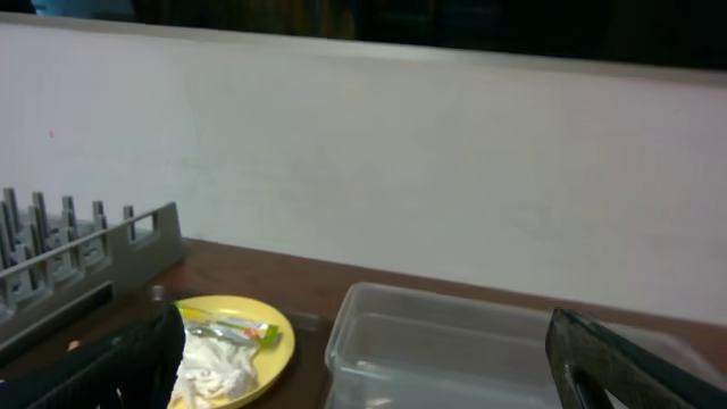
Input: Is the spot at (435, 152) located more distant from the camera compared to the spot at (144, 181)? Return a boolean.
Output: false
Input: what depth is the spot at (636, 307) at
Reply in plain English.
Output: About 59.8 cm from the camera.
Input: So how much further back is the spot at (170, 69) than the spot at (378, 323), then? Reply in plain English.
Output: 23.6 cm more distance.
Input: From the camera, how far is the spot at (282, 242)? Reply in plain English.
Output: Close to 66.8 cm.
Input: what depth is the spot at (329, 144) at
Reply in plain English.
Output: Estimated at 61.1 cm.
